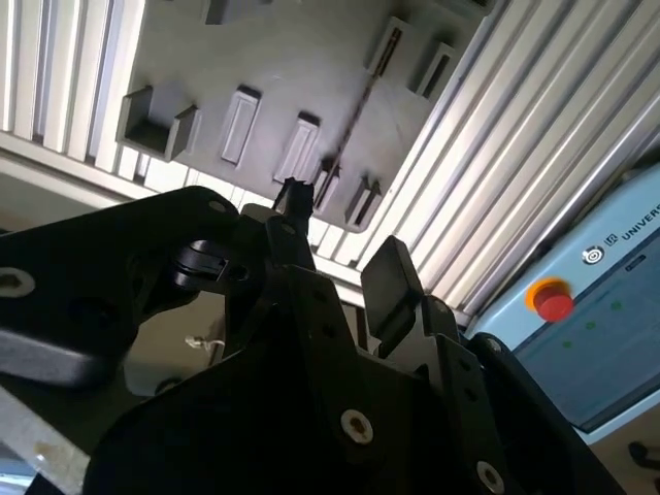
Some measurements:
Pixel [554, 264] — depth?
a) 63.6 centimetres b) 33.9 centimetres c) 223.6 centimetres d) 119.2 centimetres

b) 33.9 centimetres

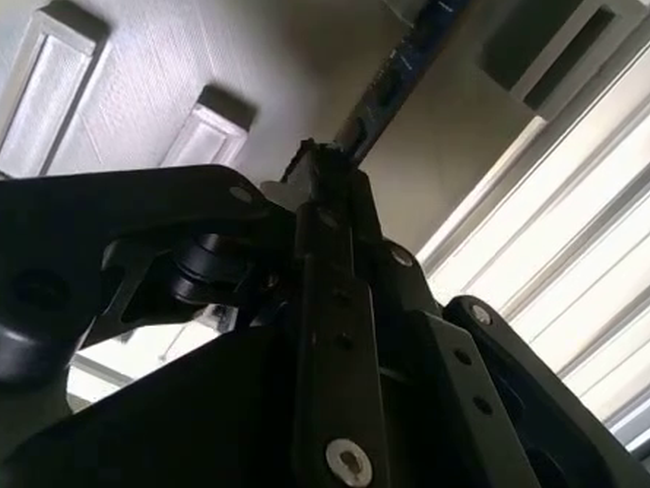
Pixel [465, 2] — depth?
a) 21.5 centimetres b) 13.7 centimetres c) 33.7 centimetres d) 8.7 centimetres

b) 13.7 centimetres

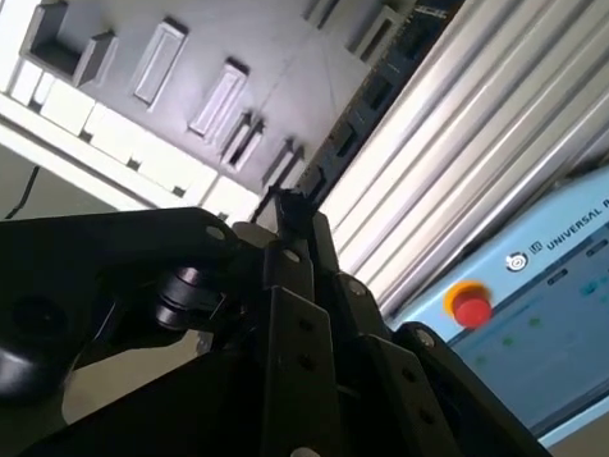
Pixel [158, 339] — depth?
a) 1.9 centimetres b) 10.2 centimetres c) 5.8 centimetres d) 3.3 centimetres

b) 10.2 centimetres

